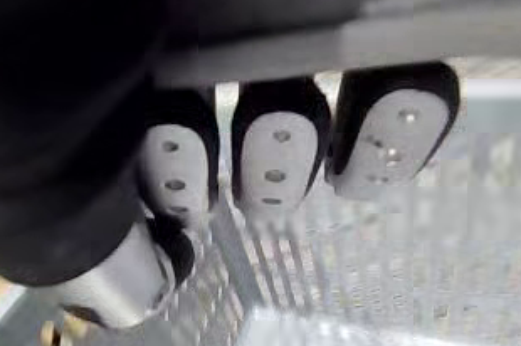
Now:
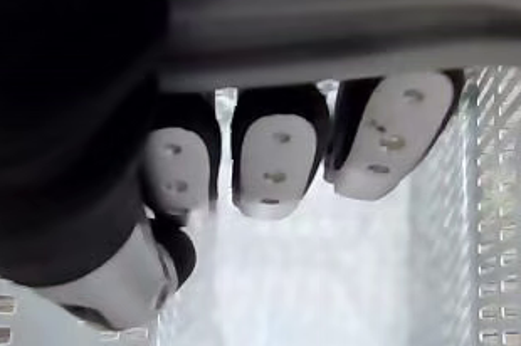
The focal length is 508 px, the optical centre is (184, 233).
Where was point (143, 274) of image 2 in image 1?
on the gripper
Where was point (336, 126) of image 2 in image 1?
on the gripper
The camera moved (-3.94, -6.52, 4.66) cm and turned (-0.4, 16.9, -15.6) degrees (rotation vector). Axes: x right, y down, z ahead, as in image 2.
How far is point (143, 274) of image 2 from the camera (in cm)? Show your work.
Match in image 1: it moves with the camera, so can't triangulate
Depth by eye ≈ 9.9 cm
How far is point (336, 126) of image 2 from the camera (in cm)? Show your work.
Match in image 1: it moves with the camera, so can't triangulate
Depth by eye ≈ 10.0 cm
